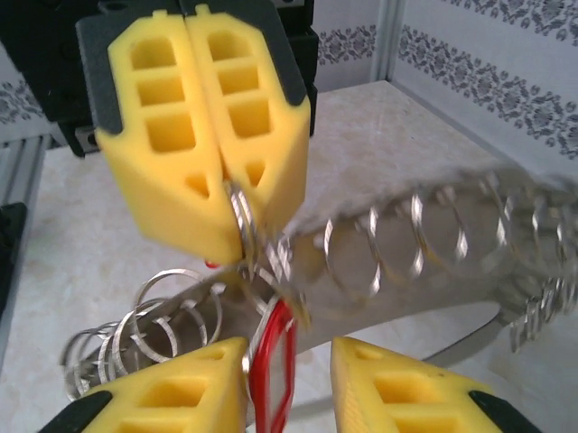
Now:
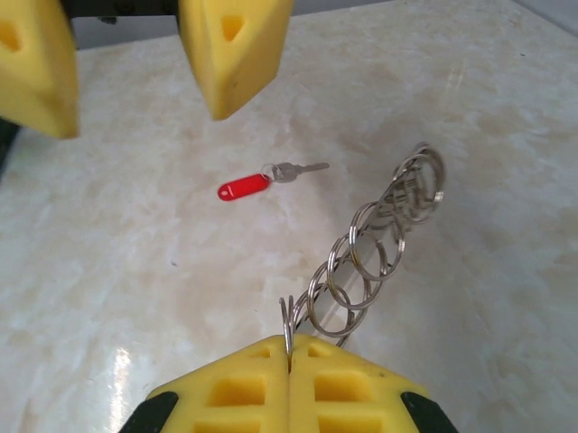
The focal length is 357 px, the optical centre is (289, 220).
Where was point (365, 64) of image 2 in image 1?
hidden
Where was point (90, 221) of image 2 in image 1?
[108, 295]
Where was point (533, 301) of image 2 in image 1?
[425, 315]
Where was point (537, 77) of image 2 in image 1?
[423, 154]
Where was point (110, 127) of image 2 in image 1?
[107, 215]
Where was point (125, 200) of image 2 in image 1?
[133, 275]
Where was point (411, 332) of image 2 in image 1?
hidden
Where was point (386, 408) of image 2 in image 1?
on the gripper
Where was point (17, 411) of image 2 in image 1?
out of view
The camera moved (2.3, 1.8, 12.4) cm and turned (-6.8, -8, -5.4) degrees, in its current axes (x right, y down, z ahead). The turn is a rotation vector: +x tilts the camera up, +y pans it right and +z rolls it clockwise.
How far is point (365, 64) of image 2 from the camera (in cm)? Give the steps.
In image 1: hidden, so can't triangulate
Depth by eye: about 45.7 cm
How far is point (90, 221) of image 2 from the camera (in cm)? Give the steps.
In image 1: (108, 295)
Lens distortion: small
Without the rotation = (108, 295) rotated by (6.8, 8, 5.4) degrees = (165, 235)
Shift in x = 165 - 90 = 75 px
Pixels from centre = 165 - 289 = -124 px
Depth = (focal length * move right - pixels from centre * move ahead) / shift = (357 * 2.3 - (-124) * 12.4) / 75 = (821.1 - (-1537.6)) / 75 = 2358.7 / 75 = 31.4 cm
